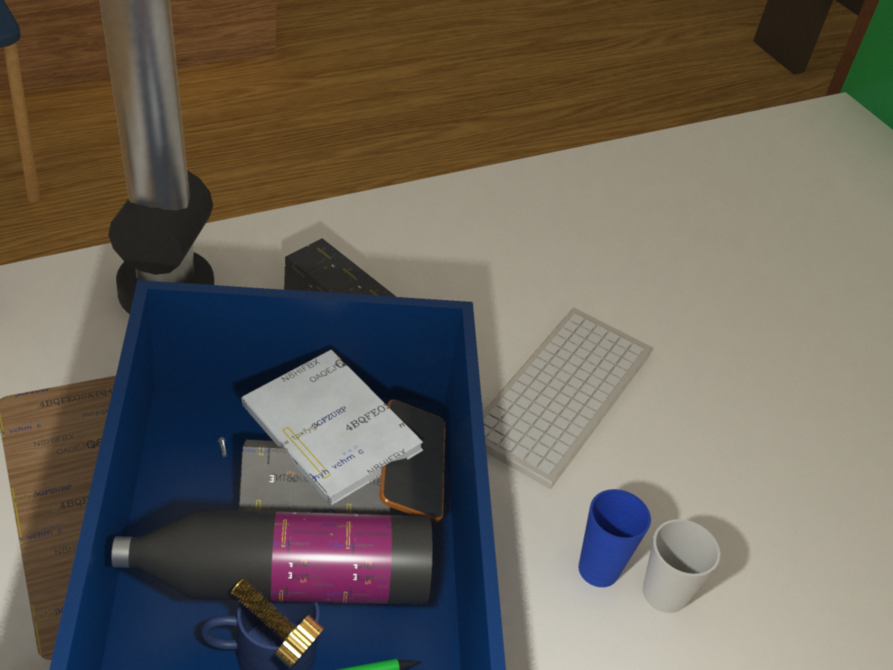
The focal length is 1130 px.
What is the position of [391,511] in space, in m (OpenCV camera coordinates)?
(-0.065, 0.210, 1.342)

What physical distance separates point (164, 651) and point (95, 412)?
0.349 m

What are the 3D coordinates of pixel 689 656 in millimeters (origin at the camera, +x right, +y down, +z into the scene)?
(271, 358, 1256)

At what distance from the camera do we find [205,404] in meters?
1.423

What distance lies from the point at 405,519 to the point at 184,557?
21.7 cm

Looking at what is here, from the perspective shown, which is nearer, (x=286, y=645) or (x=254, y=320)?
(x=286, y=645)

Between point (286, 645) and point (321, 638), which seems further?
point (321, 638)

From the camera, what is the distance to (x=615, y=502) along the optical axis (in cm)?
128.3

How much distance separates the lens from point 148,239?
1.424 m

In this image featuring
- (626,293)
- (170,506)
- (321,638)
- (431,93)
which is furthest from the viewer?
(431,93)

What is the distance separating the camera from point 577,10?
3826 mm

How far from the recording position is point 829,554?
1384 millimetres

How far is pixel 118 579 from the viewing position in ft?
4.032

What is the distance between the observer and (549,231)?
1772 mm

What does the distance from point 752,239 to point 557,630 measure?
83.4 cm

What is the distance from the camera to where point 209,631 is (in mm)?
1142

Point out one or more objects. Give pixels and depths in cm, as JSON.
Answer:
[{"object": "phone", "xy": [420, 471], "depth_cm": 124.9}, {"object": "cup", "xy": [683, 555], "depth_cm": 130.2}]

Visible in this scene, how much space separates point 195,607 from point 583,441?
528 millimetres
